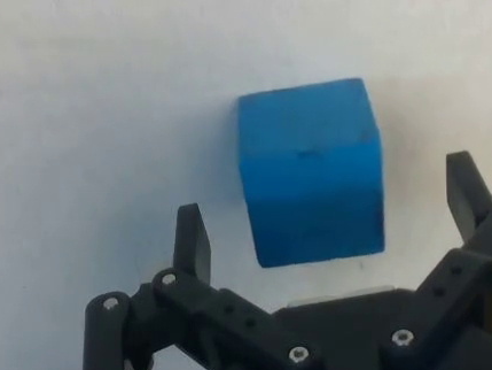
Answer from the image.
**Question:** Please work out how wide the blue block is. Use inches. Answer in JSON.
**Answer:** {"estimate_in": 1.8}

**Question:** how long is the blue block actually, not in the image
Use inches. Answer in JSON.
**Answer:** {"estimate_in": 2.7}

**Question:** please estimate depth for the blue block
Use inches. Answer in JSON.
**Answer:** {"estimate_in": 9.5}

